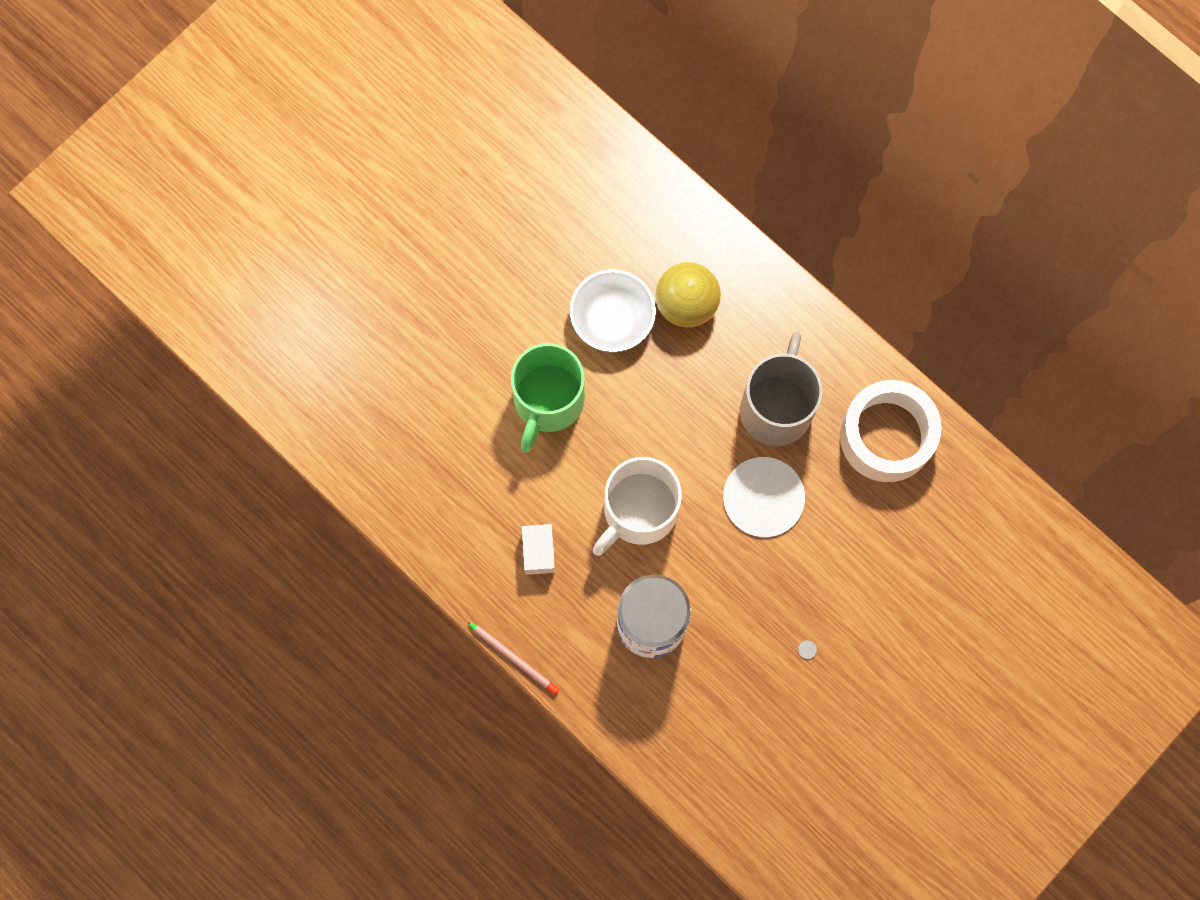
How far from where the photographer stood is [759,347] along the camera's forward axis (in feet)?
6.69

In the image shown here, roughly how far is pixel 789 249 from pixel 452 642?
0.80 metres

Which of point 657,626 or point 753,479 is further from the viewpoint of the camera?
point 753,479

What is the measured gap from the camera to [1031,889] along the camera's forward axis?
191.0 cm

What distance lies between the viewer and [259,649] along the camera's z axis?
2.87 meters

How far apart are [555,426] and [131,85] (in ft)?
2.09

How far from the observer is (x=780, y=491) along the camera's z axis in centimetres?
199.8

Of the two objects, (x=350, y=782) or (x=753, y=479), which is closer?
(x=753, y=479)

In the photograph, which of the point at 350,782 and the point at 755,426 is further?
the point at 350,782

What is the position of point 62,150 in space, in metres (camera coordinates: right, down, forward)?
(-0.611, -0.341, 2.087)

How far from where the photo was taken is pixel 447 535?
78.35 inches

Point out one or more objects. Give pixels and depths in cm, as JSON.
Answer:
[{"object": "mug", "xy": [640, 503], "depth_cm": 199.4}, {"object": "can", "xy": [653, 615], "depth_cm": 186.1}]

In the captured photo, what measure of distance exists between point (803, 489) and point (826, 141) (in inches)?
21.63

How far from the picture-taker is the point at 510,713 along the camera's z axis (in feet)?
9.36

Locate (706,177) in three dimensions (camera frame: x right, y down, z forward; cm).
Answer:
(16.1, -41.2, 277.5)

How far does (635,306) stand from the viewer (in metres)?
2.04

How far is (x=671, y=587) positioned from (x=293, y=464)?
44.9 centimetres

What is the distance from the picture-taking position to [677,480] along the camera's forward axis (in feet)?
6.32
